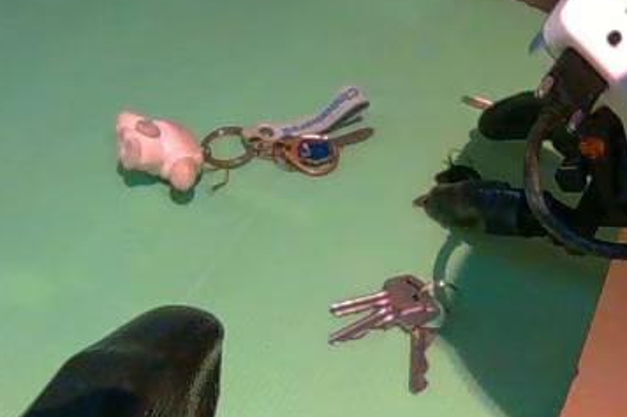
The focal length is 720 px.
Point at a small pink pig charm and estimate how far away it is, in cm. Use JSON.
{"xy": [157, 145], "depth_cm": 32.4}
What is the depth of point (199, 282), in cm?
31.4
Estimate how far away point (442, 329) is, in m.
0.323
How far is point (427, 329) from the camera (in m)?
0.320
